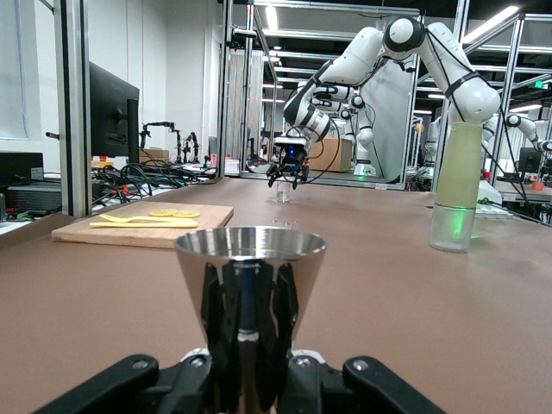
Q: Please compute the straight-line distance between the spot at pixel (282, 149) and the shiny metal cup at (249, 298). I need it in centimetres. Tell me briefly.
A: ~99.7 cm
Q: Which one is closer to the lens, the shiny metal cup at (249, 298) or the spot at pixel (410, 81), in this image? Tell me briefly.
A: The shiny metal cup at (249, 298) is closer.
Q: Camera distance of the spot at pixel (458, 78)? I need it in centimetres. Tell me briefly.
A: I'd estimate 100.4 cm.
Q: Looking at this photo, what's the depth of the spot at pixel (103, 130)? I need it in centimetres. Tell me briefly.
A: I'd say 122.6 cm.
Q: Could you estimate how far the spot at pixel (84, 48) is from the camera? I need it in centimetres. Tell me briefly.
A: The depth is 61.5 cm.
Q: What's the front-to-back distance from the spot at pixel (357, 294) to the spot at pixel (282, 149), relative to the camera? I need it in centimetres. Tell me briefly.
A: 67.0 cm farther.
